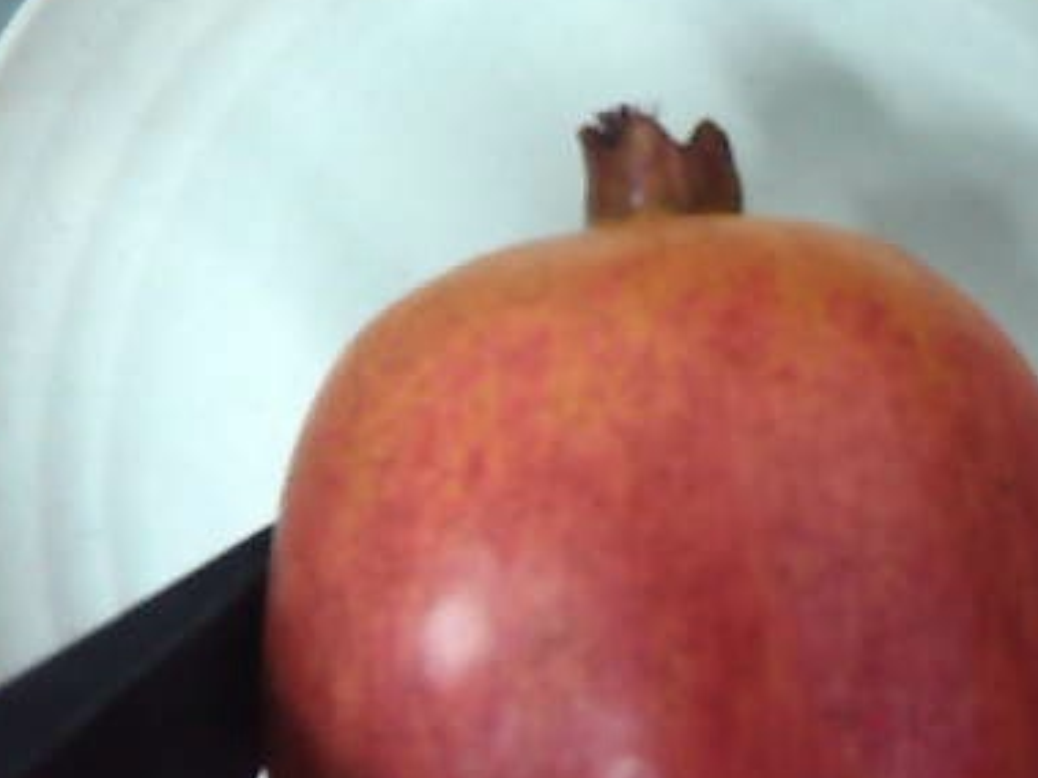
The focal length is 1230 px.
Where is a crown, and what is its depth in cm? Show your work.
Pixel: (658, 165)
Opposite edges: (584, 168), (731, 155)
Size in pixels = sqrt((731 - 584)^2 + (168 - 155)^2) = 148 px
Actual size: about 1.4 cm
Distance = focal length * actual size / size in pixels = 1230 * 1.4 / 148 = 11.6 cm
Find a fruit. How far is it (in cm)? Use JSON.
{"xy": [688, 568], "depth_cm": 8.3}
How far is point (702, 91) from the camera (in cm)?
16.4
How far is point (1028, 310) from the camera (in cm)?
15.6
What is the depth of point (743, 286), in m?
0.097
